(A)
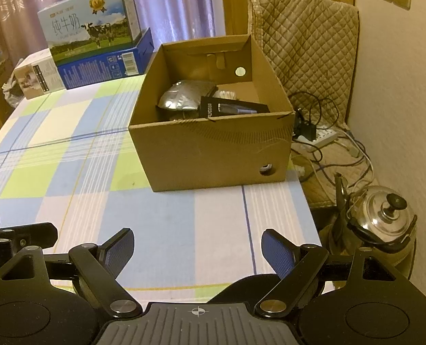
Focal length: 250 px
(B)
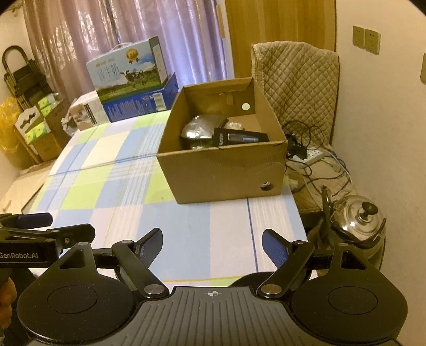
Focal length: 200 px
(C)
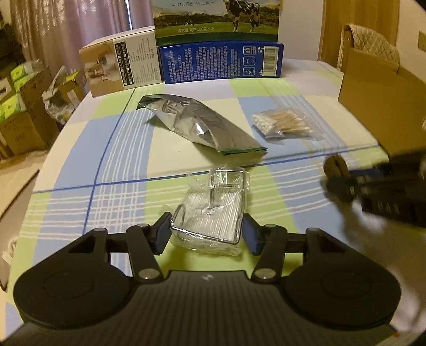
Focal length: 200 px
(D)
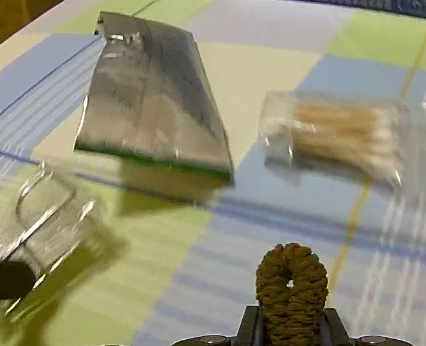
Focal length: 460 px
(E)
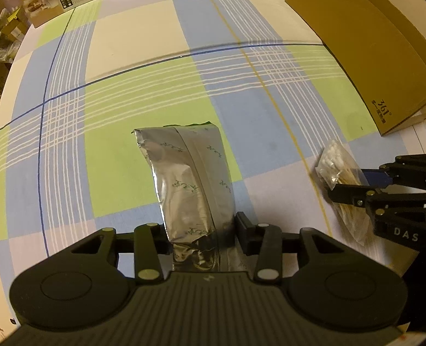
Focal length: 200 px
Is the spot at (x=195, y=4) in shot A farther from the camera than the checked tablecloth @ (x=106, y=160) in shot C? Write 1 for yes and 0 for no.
1
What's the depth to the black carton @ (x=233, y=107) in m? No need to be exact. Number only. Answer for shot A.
0.44
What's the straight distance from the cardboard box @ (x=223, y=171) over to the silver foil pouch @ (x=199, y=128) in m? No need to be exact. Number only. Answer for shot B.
0.19
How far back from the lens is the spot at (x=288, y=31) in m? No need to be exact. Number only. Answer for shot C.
0.71
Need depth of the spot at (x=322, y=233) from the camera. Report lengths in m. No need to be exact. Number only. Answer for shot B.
0.61
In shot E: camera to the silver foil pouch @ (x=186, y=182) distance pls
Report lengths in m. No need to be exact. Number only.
0.12
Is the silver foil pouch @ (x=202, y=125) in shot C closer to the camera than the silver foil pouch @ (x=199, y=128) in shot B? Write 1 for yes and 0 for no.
1
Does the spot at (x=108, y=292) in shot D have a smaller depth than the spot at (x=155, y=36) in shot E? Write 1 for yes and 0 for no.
1
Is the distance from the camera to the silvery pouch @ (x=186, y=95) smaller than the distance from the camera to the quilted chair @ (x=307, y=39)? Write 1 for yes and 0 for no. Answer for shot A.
1
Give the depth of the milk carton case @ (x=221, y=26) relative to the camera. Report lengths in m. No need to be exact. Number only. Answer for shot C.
0.34
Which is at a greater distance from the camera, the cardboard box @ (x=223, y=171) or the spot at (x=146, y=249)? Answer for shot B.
cardboard box @ (x=223, y=171)
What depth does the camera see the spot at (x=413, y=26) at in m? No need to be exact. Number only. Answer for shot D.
0.37
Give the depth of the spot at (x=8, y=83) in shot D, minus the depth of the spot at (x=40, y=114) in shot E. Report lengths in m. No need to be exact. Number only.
0.20
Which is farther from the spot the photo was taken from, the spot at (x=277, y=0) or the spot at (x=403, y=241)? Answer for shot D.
spot at (x=277, y=0)
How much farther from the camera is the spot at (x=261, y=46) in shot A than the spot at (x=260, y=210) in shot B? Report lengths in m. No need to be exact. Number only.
0.41
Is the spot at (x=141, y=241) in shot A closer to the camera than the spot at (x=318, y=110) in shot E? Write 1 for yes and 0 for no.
0
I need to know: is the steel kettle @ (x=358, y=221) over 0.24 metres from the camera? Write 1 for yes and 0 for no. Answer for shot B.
1
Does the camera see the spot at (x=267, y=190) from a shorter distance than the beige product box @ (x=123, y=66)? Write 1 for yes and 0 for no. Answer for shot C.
1
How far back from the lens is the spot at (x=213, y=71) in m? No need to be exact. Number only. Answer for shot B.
1.48
